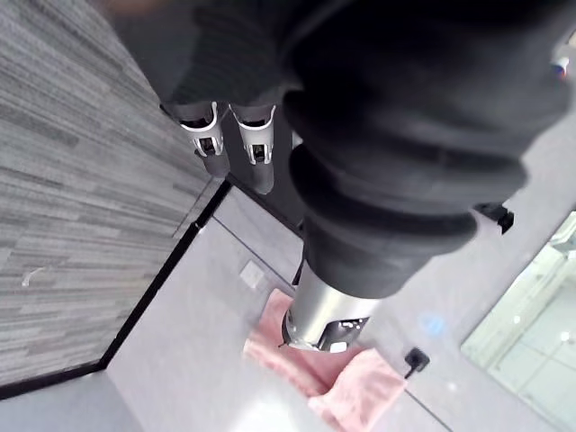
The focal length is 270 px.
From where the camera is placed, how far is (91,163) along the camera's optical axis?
75.8 cm

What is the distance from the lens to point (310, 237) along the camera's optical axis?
0.098 metres

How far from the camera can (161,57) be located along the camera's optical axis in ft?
0.210

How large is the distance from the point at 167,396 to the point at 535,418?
50.29 inches

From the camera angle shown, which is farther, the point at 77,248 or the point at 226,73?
the point at 77,248

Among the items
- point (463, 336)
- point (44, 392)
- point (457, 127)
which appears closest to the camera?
point (457, 127)

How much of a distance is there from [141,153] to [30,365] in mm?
936

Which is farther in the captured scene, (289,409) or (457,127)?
(289,409)

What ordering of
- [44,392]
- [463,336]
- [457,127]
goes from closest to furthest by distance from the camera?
[457,127]
[463,336]
[44,392]

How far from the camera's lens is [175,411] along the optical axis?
1.116 m

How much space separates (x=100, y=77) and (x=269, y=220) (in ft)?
2.193

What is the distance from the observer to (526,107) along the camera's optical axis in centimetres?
7.0

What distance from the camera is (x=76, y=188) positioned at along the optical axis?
2.531 ft

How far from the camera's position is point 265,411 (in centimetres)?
99.5

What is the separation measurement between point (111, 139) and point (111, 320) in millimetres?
874

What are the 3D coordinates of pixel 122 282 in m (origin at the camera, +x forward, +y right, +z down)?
(1.130, -0.717, 0.237)

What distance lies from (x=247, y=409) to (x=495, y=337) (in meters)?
0.878

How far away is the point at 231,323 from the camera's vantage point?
1.089 meters

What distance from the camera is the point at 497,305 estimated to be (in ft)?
2.649

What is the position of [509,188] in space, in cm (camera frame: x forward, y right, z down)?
(8.3, 6.5, -1.1)

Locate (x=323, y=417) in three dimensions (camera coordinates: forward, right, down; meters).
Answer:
(0.925, 0.096, 0.653)

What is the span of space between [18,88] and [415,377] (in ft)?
4.113

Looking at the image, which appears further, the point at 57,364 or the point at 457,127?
the point at 57,364
